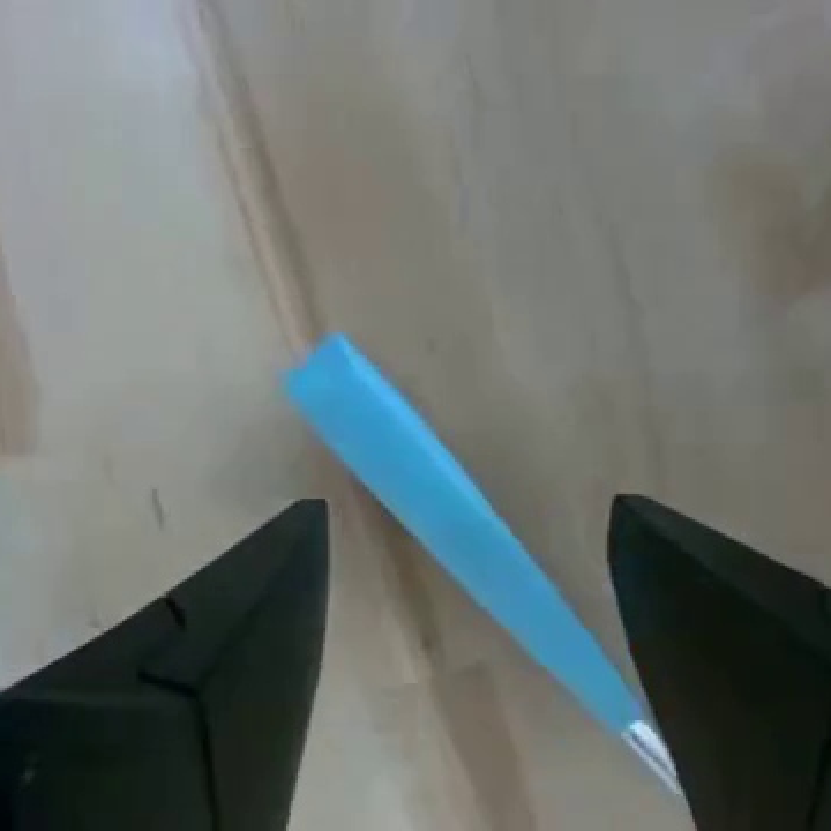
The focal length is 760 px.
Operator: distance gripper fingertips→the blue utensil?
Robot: It measures 1.2 inches.
